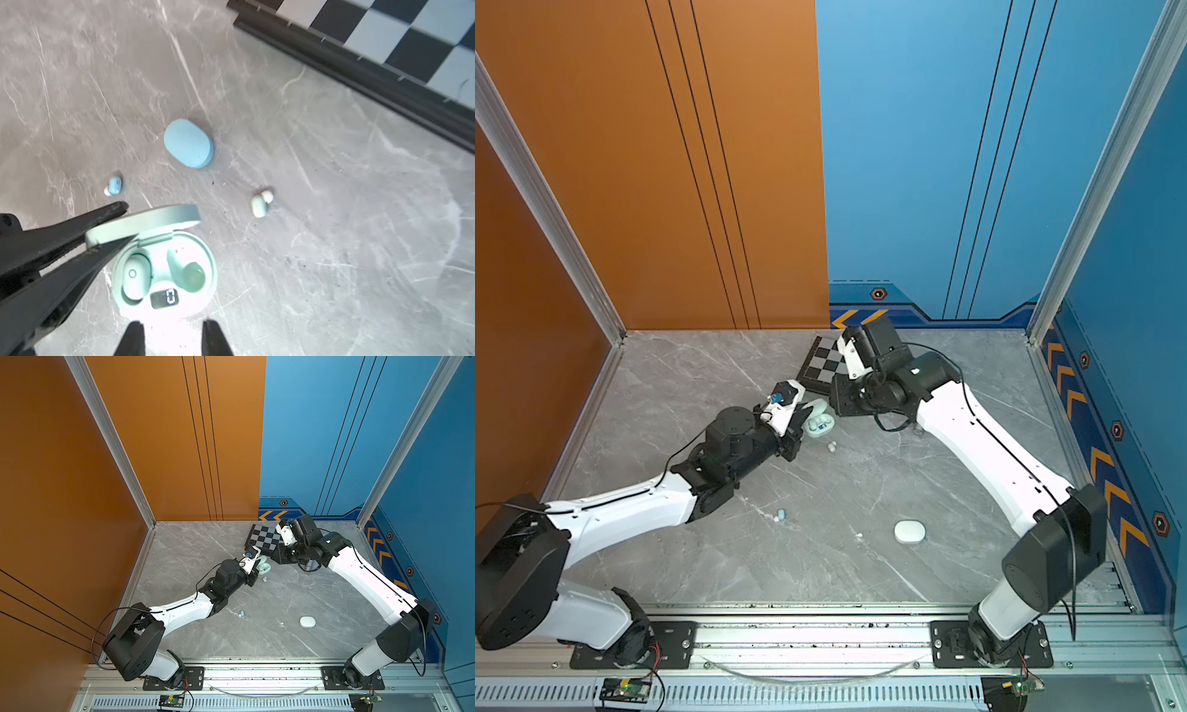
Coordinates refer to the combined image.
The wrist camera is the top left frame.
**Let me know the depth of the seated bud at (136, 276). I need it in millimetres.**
Its depth is about 153 millimetres.

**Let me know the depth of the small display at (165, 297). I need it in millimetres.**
Its depth is about 157 millimetres.

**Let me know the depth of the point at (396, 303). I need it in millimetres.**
Its depth is about 305 millimetres.

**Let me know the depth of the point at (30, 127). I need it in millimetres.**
Its depth is about 402 millimetres.

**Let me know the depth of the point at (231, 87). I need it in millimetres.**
Its depth is about 350 millimetres.

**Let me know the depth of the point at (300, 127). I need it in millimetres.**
Its depth is about 332 millimetres.

